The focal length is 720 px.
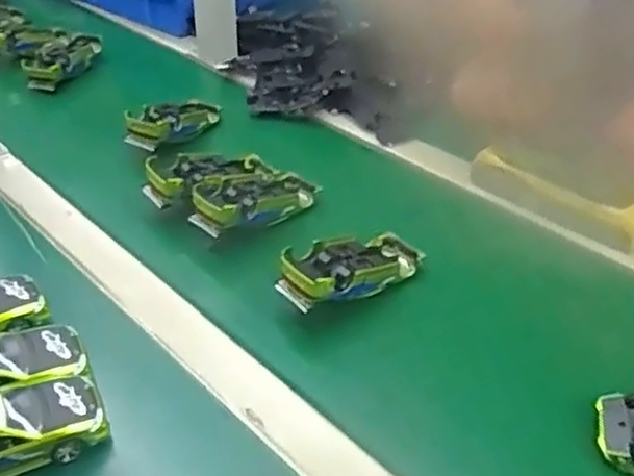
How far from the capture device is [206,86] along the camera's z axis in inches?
35.64

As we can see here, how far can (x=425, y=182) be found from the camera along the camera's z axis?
747 mm

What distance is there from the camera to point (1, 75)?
946 mm

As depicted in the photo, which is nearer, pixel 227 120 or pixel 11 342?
pixel 11 342

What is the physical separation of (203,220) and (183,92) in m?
0.33

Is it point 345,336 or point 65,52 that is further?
point 65,52

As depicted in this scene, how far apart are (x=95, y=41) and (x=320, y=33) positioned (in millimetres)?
310

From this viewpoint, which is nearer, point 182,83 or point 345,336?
point 345,336

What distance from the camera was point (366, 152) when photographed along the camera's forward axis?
807 mm

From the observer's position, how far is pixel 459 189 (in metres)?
0.73

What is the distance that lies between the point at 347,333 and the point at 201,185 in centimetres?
20.0

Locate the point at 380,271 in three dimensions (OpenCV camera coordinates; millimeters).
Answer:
(50, 26, 578)

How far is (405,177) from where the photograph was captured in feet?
2.49

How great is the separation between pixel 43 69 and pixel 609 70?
69.9 centimetres

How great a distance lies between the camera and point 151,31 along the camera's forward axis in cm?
103.4

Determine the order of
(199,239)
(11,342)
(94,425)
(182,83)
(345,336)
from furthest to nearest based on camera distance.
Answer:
(182,83) > (199,239) > (345,336) > (11,342) > (94,425)

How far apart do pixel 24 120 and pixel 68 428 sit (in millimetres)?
632

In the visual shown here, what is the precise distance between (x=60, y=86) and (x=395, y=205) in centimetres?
47.1

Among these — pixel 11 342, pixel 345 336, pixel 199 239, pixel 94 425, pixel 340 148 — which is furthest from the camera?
pixel 340 148

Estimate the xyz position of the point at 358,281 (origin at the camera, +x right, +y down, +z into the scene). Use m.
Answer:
(0.032, 0.033, 0.567)

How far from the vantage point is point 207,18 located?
0.98m

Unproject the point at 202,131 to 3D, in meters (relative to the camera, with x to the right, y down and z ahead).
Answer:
(-0.130, -0.120, 0.808)

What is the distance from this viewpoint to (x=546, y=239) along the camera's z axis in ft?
2.19
